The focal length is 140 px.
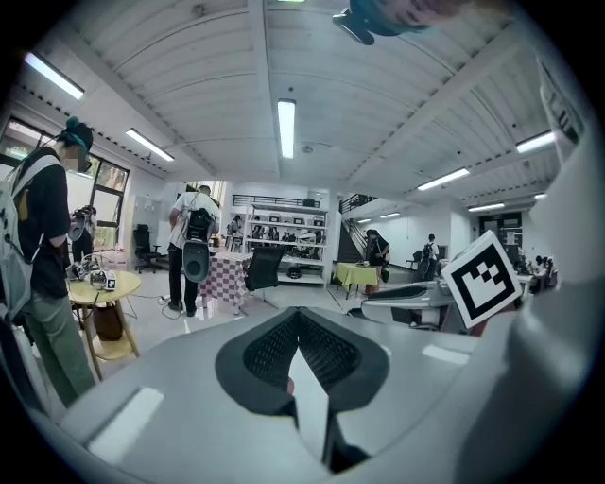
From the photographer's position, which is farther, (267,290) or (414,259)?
(414,259)

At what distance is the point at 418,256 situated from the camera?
4.125 metres

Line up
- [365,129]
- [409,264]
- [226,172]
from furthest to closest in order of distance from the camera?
[409,264] → [226,172] → [365,129]

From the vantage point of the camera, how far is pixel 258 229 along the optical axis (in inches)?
140.54

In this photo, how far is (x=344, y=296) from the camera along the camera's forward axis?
2.895 meters

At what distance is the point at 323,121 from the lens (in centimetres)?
181.5

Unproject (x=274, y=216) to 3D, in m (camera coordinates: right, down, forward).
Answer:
(-0.602, -0.562, 3.432)

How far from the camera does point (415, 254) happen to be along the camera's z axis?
422.2 centimetres

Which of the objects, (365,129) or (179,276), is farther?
(365,129)

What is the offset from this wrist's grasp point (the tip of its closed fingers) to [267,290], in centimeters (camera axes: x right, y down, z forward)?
(-65.6, 102.5, 272.1)

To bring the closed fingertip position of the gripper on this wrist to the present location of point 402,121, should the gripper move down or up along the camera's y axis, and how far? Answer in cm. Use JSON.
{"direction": "up", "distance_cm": 178.3}

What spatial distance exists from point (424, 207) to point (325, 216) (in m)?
4.045

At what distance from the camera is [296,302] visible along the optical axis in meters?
2.426

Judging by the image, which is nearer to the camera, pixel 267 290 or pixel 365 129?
pixel 365 129

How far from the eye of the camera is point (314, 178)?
12.563 ft

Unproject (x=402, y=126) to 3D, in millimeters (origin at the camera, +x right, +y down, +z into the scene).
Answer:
(1567, -1720, 1546)

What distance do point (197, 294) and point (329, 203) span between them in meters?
3.553

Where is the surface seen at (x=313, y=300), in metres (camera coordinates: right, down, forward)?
(0.272, 1.180, 2.609)

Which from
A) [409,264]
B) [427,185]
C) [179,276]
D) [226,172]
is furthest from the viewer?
[409,264]

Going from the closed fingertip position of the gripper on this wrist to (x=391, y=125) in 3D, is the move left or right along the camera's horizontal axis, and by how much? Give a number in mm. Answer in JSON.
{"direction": "right", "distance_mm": 1405}

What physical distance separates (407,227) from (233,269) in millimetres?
6153

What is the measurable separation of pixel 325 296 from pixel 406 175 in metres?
3.536

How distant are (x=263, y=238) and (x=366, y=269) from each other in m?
2.480

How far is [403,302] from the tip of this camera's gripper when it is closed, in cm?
12.8

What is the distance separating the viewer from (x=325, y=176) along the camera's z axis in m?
3.773

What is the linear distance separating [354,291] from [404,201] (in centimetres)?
358.6

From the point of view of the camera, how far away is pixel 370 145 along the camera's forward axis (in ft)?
7.203
